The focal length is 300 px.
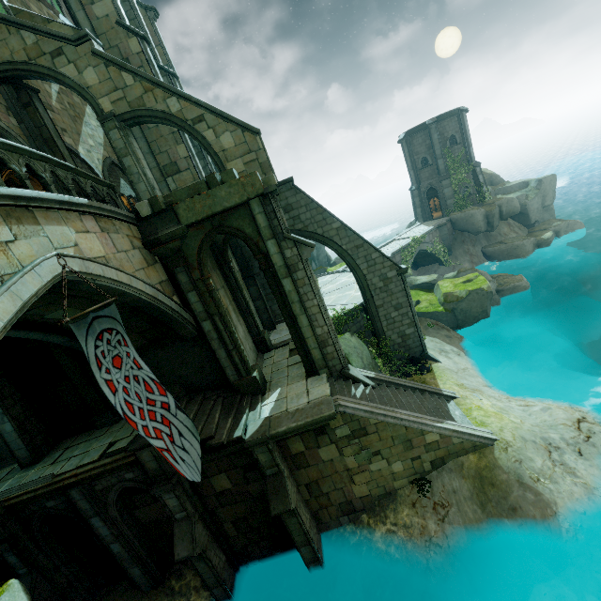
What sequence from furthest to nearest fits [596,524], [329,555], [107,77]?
[107,77]
[329,555]
[596,524]

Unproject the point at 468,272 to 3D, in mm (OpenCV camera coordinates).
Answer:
(13440, -2221, 24094)

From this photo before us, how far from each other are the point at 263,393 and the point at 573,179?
3550 inches

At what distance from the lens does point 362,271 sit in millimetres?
14992

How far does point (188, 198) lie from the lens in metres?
9.94

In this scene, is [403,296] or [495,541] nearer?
[495,541]

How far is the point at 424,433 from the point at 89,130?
23.8 metres

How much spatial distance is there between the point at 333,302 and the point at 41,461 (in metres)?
15.9

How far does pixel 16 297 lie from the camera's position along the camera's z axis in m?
5.20

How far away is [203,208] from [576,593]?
1522cm

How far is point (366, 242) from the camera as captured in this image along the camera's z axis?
14586 millimetres

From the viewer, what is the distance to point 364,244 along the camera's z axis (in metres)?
14.6

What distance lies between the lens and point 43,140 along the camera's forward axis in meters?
13.2

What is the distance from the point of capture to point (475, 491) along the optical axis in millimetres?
10023

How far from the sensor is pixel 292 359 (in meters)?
14.1

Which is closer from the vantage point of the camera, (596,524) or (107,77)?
(596,524)

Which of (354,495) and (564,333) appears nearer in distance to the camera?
(354,495)

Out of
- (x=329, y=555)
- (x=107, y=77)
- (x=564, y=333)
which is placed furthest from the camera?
(x=564, y=333)

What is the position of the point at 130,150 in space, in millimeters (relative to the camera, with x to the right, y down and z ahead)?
(-7444, -6542, 13125)

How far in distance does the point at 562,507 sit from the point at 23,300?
14.9m

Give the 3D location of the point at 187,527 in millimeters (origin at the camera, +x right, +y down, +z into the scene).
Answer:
(-3669, 7352, 9742)

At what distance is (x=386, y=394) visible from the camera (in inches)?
468

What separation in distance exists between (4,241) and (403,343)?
51.0 feet
